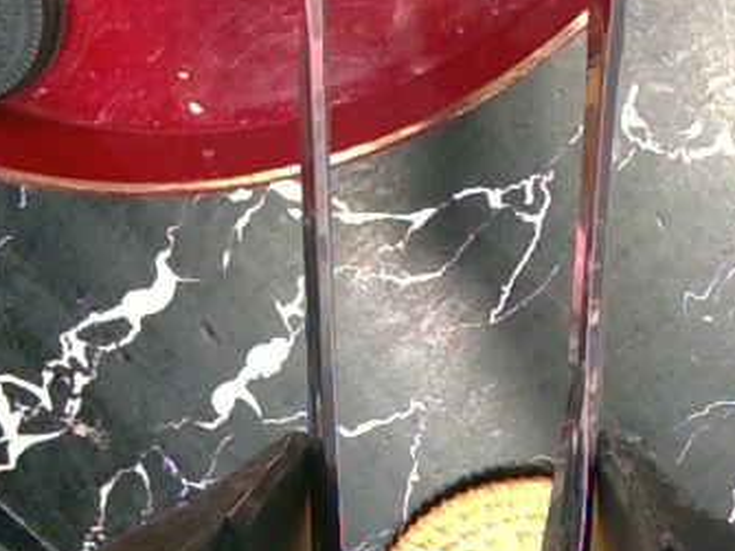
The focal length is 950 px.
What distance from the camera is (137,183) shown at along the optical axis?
0.22m

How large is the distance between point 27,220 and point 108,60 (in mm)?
48

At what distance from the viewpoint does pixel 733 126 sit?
0.735 ft

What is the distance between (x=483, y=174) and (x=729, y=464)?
0.10 m

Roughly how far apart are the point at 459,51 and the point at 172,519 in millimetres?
148

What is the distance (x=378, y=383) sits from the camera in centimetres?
25.5

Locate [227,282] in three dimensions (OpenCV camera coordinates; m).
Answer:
(-0.035, 0.002, 0.254)

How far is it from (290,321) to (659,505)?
0.530 feet

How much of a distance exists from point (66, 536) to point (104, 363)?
5.6cm

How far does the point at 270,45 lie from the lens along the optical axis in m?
0.23

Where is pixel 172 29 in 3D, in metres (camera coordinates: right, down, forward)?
(-0.045, -0.057, 0.235)

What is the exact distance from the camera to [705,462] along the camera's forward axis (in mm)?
248

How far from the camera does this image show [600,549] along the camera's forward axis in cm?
11.9

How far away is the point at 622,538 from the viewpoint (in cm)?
10.1

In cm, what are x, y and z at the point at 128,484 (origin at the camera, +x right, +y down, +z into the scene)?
(-6.6, 5.9, 27.5)

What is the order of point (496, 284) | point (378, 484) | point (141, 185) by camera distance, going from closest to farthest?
point (141, 185)
point (496, 284)
point (378, 484)

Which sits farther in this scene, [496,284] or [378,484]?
[378,484]

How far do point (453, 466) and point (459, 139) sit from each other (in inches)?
3.50

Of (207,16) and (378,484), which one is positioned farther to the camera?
(378,484)

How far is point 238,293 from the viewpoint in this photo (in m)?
0.26

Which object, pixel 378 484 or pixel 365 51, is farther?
pixel 378 484

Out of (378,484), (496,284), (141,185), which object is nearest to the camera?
(141,185)

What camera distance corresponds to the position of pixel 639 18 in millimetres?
221
